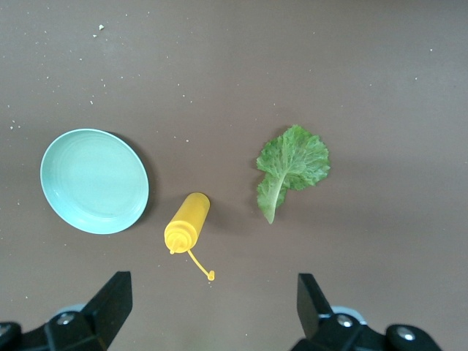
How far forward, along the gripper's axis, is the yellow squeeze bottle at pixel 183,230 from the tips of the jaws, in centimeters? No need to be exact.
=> 22 cm
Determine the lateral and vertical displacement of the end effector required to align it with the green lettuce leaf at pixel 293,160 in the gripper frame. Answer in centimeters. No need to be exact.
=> 11 cm right, 5 cm up
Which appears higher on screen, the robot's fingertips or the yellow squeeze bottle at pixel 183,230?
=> The yellow squeeze bottle at pixel 183,230
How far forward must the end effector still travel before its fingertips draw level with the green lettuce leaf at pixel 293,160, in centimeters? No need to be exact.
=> 33 cm
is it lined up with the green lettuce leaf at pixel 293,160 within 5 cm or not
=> No
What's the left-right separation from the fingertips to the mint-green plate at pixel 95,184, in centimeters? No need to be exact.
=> 25 cm left
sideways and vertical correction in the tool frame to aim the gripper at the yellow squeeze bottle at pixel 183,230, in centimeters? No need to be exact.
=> 6 cm left, 4 cm down
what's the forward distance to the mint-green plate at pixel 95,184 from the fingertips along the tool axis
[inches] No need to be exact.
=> 14 in
